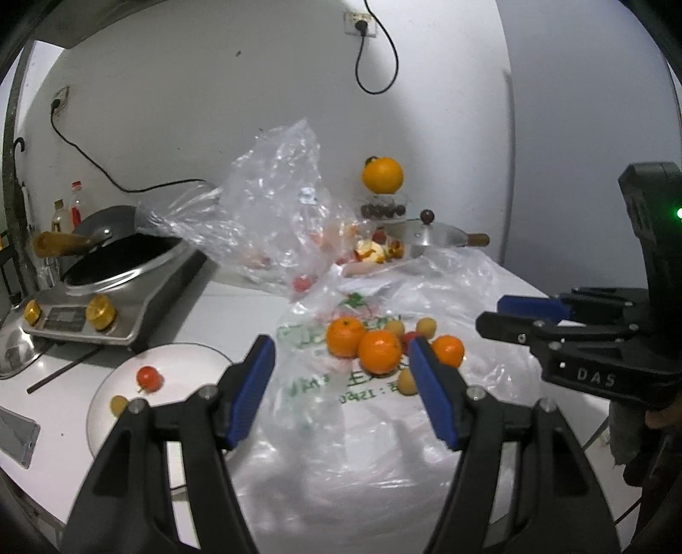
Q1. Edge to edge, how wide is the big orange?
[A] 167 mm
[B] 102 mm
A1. [B]

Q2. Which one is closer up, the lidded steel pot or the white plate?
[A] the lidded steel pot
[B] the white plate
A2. [B]

